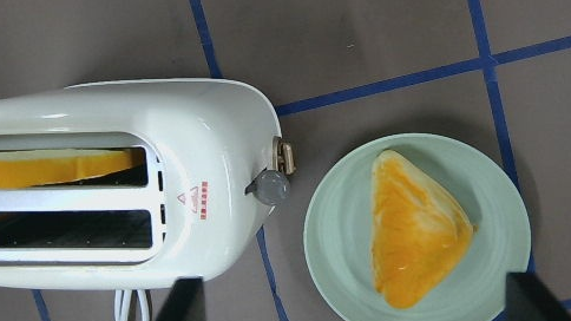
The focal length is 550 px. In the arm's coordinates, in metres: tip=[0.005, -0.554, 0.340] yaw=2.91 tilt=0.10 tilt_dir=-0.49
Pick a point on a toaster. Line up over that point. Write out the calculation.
Toaster: at (165, 220)
Spot straight below the gripper: (362, 124)
Error right in the picture ≈ -0.126 m
Error up in the picture ≈ -0.038 m
Picture right, in the arm's axes = (cos(yaw), sin(yaw)) = (cos(2.91), sin(2.91)) = (-0.973, 0.230)
Picture up, in the arm's axes = (-sin(yaw), cos(yaw)) = (-0.230, -0.973)
Move = error right * picture right + error up * picture up = -0.126 * (-0.973, 0.230) + (-0.038) * (-0.230, -0.973) = (0.131, 0.008) m
New position = tip + move = (0.005, -0.554) + (0.131, 0.008) = (0.136, -0.546) m
Length of the move = sqrt(0.131^2 + 0.008^2) = 0.131 m
Lined up before the move (within 0.02 m)? 0.131 >= 0.02, so no
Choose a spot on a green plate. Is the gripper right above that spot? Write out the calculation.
Green plate: at (463, 305)
Spot straight below the gripper: (362, 124)
Error right in the picture ≈ 0.090 m
Error up in the picture ≈ -0.170 m
Picture right, in the arm's axes = (cos(yaw), sin(yaw)) = (cos(2.91), sin(2.91)) = (-0.973, 0.230)
Picture up, in the arm's axes = (-sin(yaw), cos(yaw)) = (-0.230, -0.973)
Move = error right * picture right + error up * picture up = 0.090 * (-0.973, 0.230) + (-0.170) * (-0.230, -0.973) = (-0.048, 0.186) m
New position = tip + move = (0.005, -0.554) + (-0.048, 0.186) = (-0.043, -0.368) m
Length of the move = sqrt((-0.048)^2 + 0.186^2) = 0.192 m
Lined up (within 0.02 m)? 0.192 >= 0.02, so no
